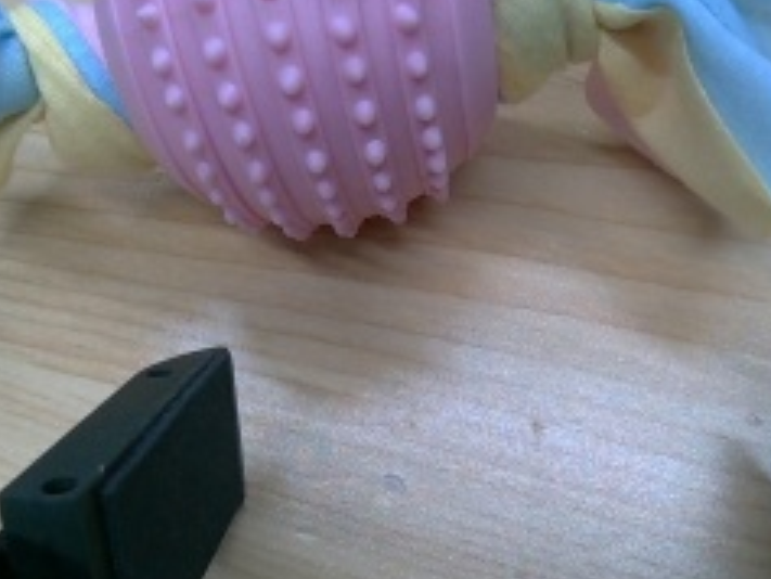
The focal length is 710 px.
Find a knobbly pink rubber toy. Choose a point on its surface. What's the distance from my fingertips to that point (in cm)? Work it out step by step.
Where the fingertips would meet: at (510, 408), depth ≈ 11.2 cm
Knobbly pink rubber toy: at (310, 86), depth ≈ 8.4 cm
Forward = object depth - fingertip depth = 8.4 - 11.2 = -2.8 cm
Right of the fingertips ≈ -2.6 cm
Down from the fingertips ≈ -4.0 cm
Straight-line distance = √(forward² + right² + down²) = √((-2.8)² + (-2.6)² + (-4.0)²) = 5.5 cm
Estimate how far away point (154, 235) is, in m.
0.12
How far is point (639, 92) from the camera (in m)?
0.11
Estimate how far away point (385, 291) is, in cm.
11.6
